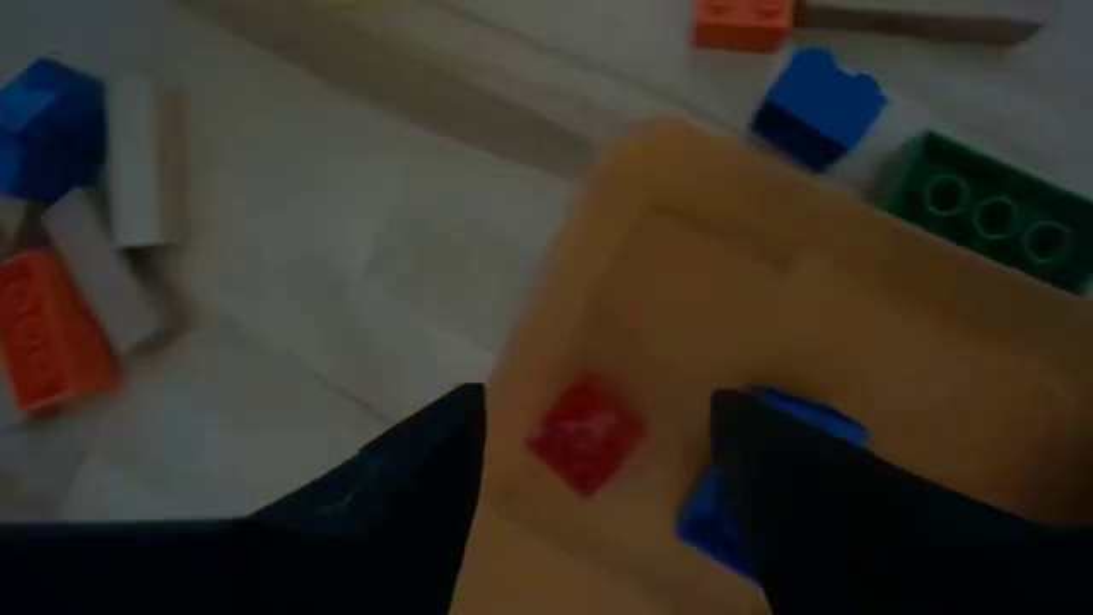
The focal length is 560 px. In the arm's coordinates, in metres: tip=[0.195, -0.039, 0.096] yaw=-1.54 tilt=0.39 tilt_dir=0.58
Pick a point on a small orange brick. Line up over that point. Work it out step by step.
Small orange brick: at (58, 356)
Spot straight below the gripper: (640, 351)
Error right in the image ≈ -0.247 m
Error up in the image ≈ -0.004 m
Image right, in the arm's axes = (cos(yaw), sin(yaw)) = (cos(-1.54), sin(-1.54)) = (0.031, -1.000)
Image up, in the arm's axes = (-sin(yaw), cos(yaw)) = (1.000, 0.031)
Move = error right × image right + error up × image up = -0.247 × (0.031, -1.000) + (-0.004) × (1.000, 0.031) = (-0.012, 0.247) m
New position = tip + move = (0.195, -0.039) + (-0.012, 0.247) = (0.183, 0.208) m
Length of the move = √((-0.012)² + 0.247²) = 0.247 m
Lined up before the move (within 0.02 m)? 0.247 ≥ 0.02, so no
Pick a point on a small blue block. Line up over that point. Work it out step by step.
Small blue block: at (825, 103)
Spot straight below the gripper: (640, 351)
Error right in the image ≈ 0.060 m
Error up in the image ≈ 0.082 m
Image right, in the arm's axes = (cos(yaw), sin(yaw)) = (cos(-1.54), sin(-1.54)) = (0.031, -1.000)
Image up, in the arm's axes = (-sin(yaw), cos(yaw)) = (1.000, 0.031)
Move = error right × image right + error up × image up = 0.060 × (0.031, -1.000) + 0.082 × (1.000, 0.031) = (0.084, -0.057) m
New position = tip + move = (0.195, -0.039) + (0.084, -0.057) = (0.279, -0.096) m
Length of the move = √(0.084² + (-0.057)²) = 0.102 m
Lined up before the move (within 0.02 m)? 0.102 ≥ 0.02, so no
